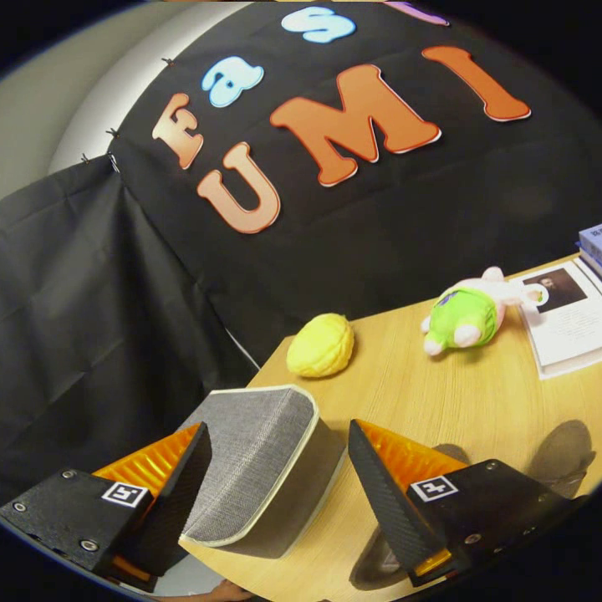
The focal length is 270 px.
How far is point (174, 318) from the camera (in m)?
1.011
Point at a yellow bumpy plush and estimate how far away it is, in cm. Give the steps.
Pixel: (321, 344)
Opposite edges: (289, 345), (354, 345)
Size in pixels = 354 − 289 = 65 px
Actual size ≈ 14.4 cm
Distance = focal length × actual size ÷ size in pixels = 270 × 14.4 ÷ 65 = 59.8 cm
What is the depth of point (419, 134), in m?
0.446
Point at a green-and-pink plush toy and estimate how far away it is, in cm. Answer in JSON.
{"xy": [470, 315], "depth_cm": 33.4}
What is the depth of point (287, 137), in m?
0.619
